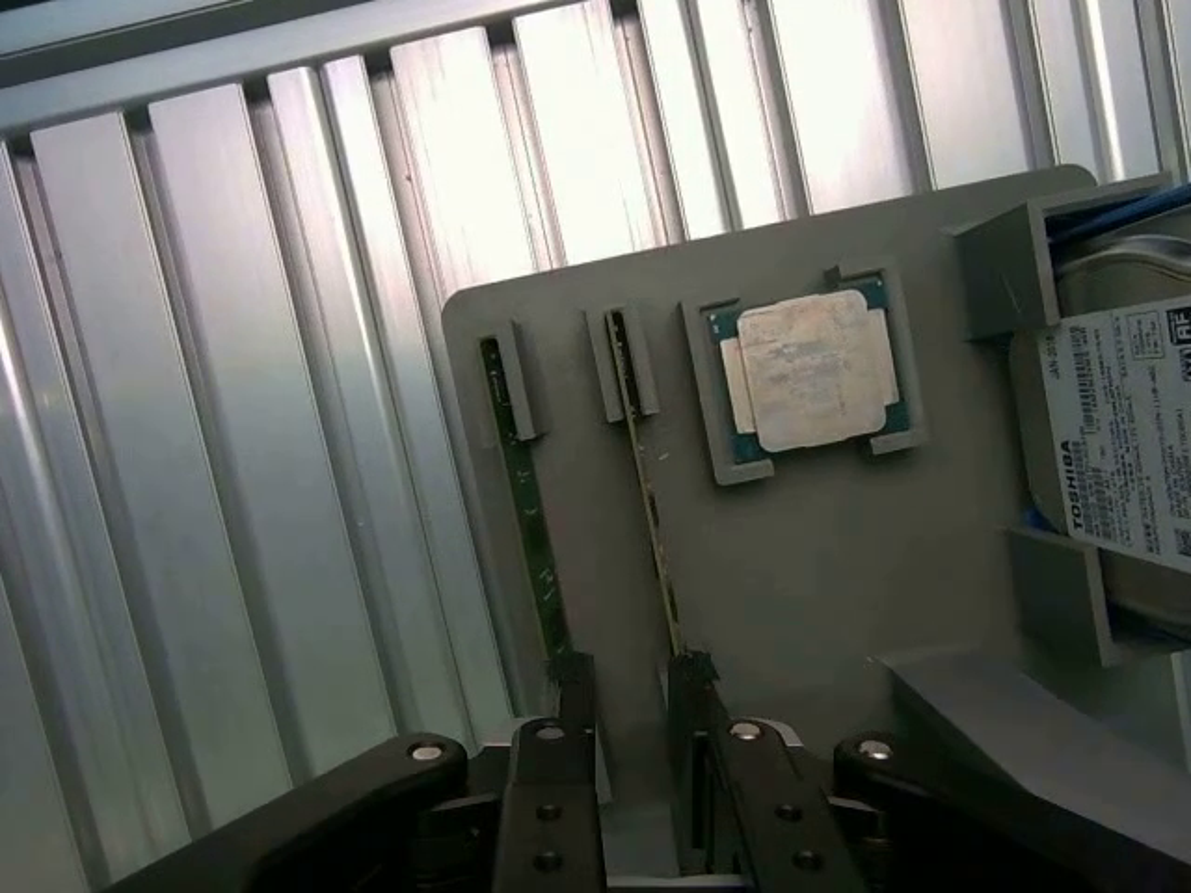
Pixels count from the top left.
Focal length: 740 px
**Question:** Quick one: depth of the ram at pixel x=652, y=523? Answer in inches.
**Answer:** 8.7 inches

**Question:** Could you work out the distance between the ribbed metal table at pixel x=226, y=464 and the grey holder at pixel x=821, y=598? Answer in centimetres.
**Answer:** 19.8 centimetres

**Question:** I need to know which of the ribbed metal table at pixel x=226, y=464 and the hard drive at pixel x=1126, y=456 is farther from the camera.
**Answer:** The ribbed metal table

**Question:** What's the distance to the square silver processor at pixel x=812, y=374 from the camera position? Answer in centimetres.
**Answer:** 21.5 centimetres

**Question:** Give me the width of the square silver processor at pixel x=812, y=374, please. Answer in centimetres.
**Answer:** 4.3 centimetres

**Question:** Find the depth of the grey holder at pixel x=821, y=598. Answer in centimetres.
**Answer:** 23.2 centimetres

